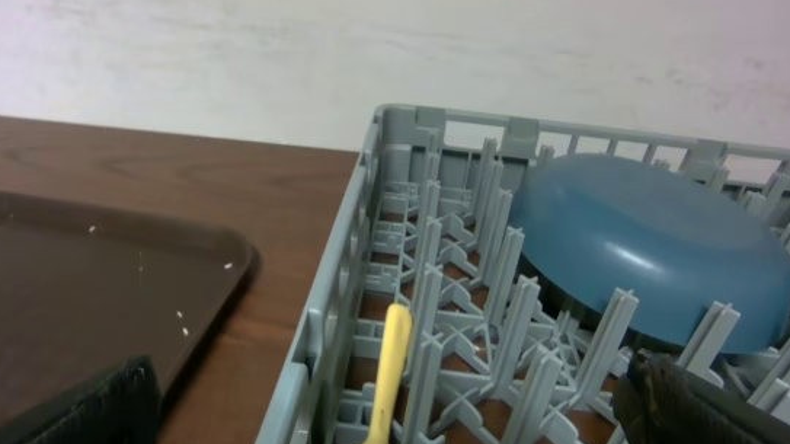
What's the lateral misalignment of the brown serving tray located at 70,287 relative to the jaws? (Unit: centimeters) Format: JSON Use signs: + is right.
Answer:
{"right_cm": -23}
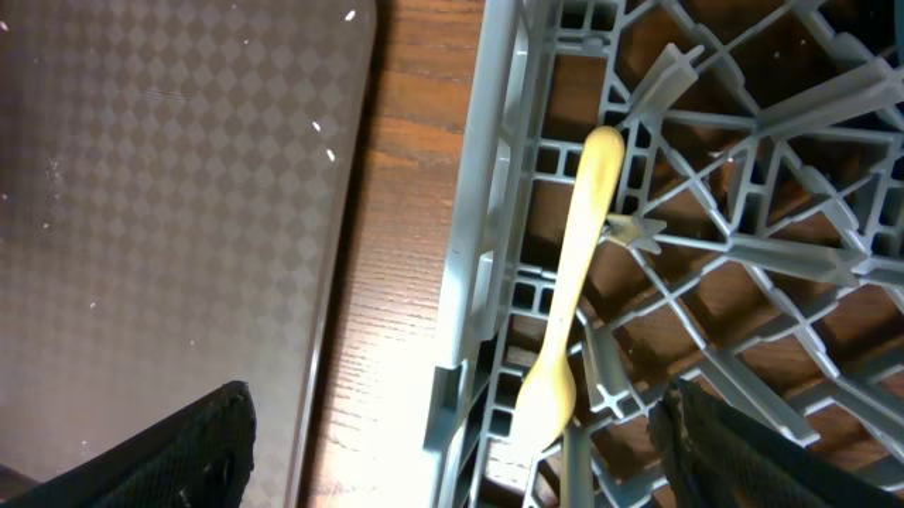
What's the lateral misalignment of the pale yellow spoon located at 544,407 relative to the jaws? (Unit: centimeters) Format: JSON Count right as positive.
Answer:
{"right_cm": 4}
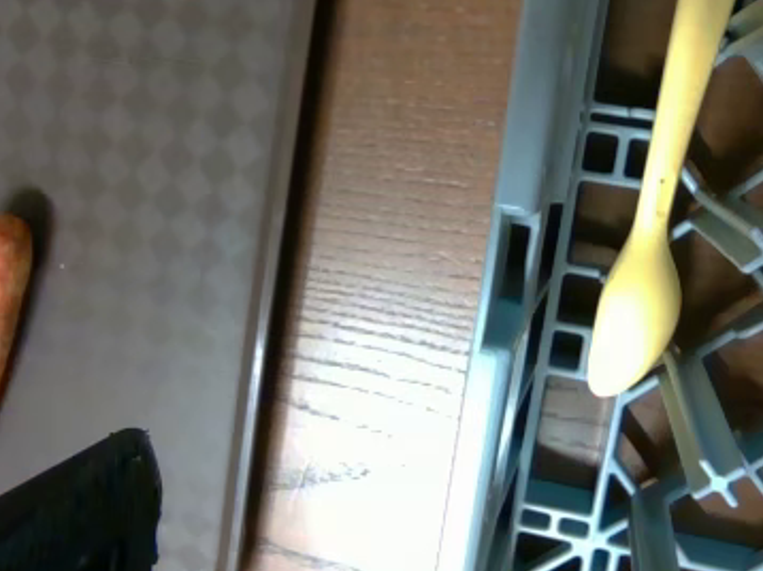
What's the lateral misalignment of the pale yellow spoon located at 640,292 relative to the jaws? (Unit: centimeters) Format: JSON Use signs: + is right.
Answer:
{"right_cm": 5}
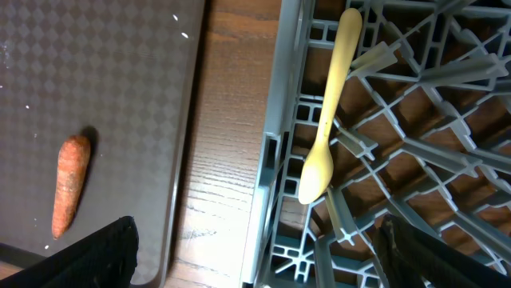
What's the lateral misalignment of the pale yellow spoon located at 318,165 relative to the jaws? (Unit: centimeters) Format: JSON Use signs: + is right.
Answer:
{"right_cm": 5}
